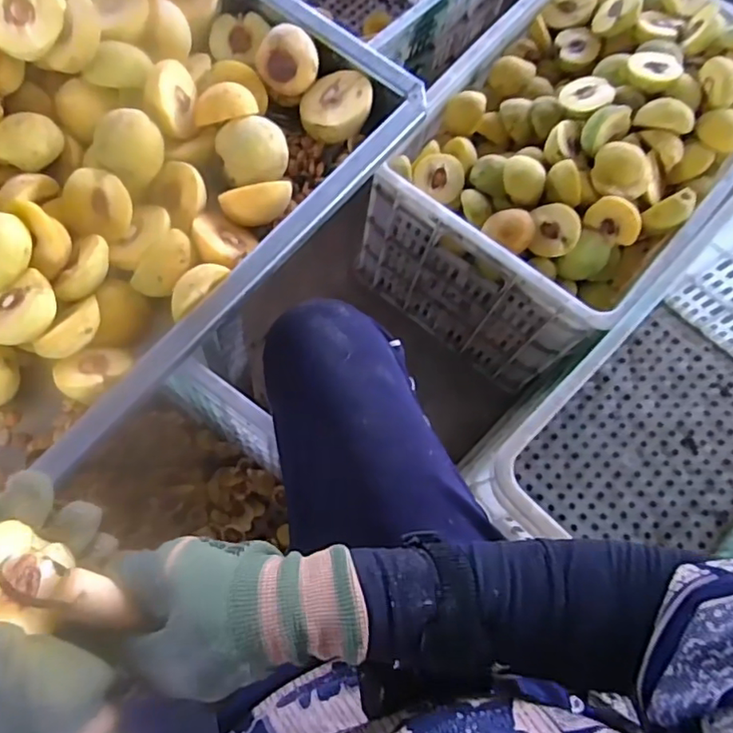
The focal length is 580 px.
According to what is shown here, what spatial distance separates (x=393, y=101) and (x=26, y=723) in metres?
0.527

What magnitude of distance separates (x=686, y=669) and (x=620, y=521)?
652 millimetres

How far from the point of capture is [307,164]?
21.28 inches

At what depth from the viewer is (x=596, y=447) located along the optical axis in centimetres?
90.8

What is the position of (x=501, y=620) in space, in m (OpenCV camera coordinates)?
(0.063, 0.123, 0.289)

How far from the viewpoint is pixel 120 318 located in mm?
470

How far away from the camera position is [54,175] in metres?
0.485

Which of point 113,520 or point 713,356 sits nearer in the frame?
point 113,520

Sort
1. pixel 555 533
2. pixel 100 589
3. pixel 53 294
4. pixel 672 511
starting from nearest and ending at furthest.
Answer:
pixel 100 589 → pixel 53 294 → pixel 555 533 → pixel 672 511

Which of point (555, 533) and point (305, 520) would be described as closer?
point (305, 520)

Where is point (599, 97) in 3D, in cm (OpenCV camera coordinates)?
(27.5, -32.5, 75.7)

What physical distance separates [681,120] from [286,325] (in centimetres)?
54.6

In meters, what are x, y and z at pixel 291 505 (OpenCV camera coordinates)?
(-0.065, 0.118, 0.485)

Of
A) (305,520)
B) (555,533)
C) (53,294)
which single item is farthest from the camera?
(555,533)

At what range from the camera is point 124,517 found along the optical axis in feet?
2.507

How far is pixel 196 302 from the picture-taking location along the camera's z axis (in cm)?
44.5

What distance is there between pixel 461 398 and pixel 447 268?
0.224 m

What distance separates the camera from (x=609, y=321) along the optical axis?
0.673 metres

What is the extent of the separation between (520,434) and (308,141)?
0.365 meters

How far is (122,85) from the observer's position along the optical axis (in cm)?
49.8

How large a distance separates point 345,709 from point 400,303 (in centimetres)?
66.1

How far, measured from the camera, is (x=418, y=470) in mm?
461
